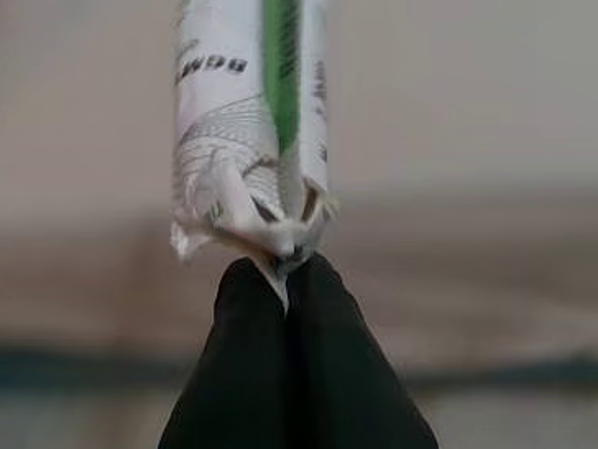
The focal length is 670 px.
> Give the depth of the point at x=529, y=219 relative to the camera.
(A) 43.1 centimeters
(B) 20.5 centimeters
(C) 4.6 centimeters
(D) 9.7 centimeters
(A)
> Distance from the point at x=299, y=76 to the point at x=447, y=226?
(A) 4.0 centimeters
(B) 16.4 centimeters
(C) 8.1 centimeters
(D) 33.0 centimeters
(D)
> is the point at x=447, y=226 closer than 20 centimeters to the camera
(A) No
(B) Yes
(A)
